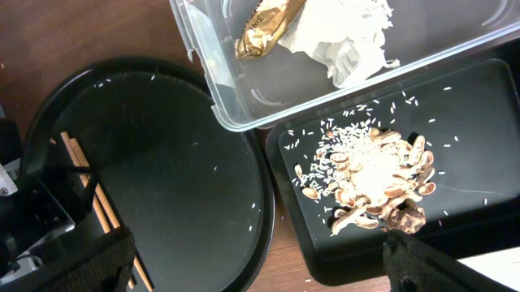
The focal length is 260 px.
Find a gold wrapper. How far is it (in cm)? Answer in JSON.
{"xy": [275, 12], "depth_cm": 27.9}
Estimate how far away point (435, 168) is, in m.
0.288
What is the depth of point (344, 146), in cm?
30.3
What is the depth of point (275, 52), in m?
0.307
